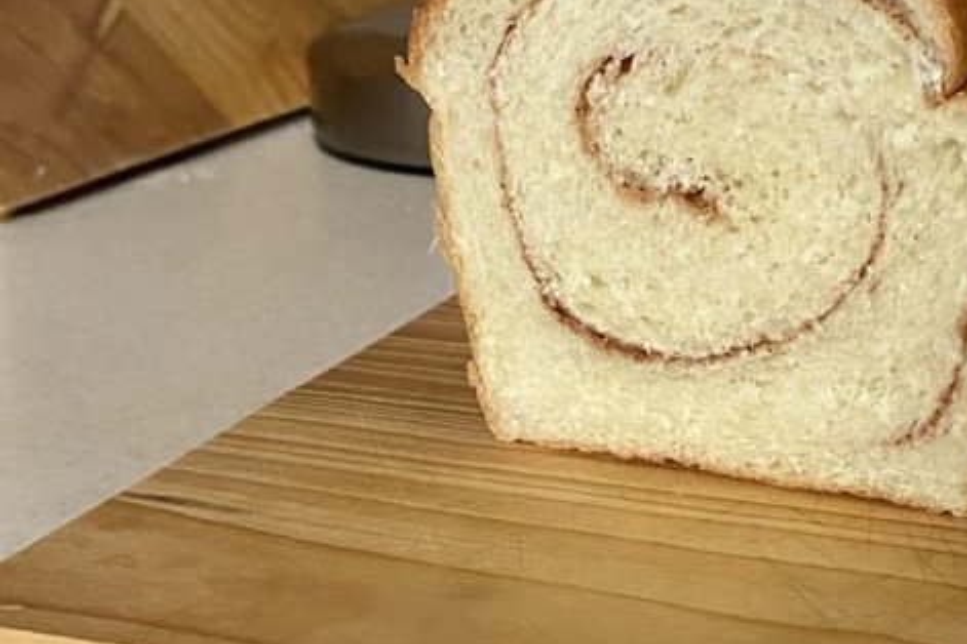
Out of the spot at <598, 304> and the paper towel holder, which one is the farther away?
Answer:
Of the pair the spot at <598, 304> and the paper towel holder, the one farther out is the paper towel holder.
Can you tell if the spot at <547, 273> is more than 18 in away from the camera? (Y/N)
Answer:
Y.
Estimate depth: the spot at <896, 126>.
Answer:
The spot at <896, 126> is at a depth of 35.4 in.
The spot at <267, 636>: more than 60 in from the lens or not? (Y/N)
Answer:
N.
